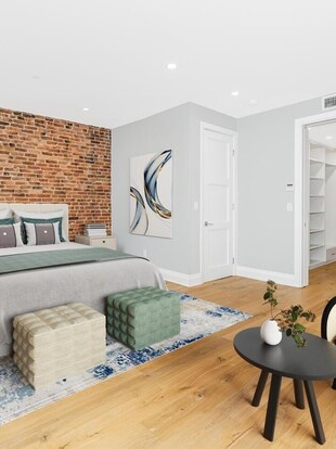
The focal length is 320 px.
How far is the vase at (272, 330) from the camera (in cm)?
174.1
